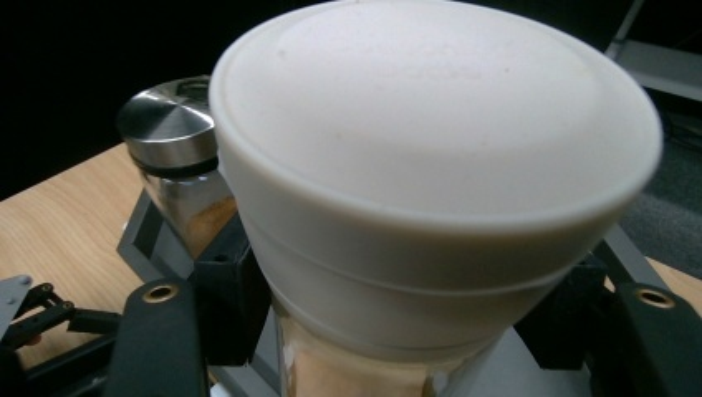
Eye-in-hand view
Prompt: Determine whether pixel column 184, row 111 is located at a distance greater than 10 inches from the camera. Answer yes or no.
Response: no

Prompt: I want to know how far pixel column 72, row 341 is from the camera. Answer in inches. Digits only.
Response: 12.2

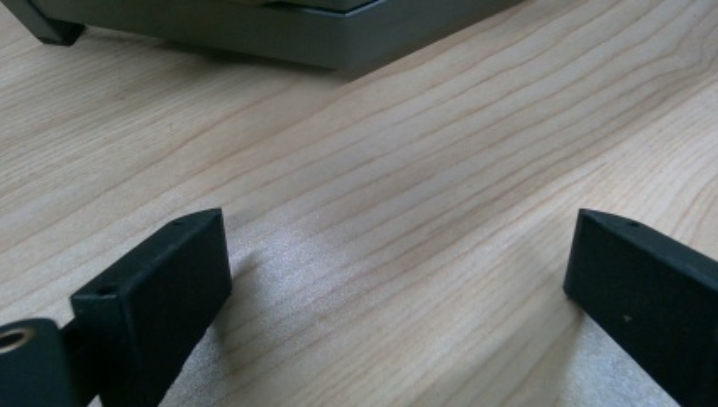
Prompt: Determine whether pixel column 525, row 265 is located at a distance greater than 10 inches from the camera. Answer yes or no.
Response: no

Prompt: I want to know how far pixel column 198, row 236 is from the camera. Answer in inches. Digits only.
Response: 2.9

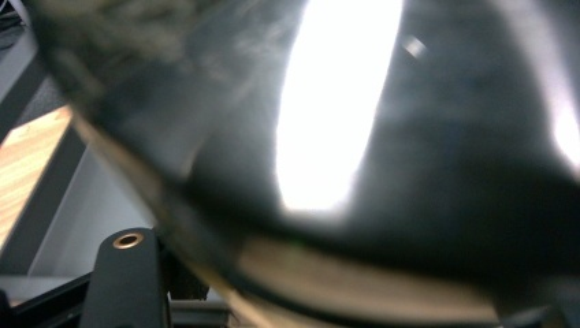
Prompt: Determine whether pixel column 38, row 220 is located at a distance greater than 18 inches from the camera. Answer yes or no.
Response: no

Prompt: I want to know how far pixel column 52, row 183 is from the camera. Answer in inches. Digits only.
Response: 10.5

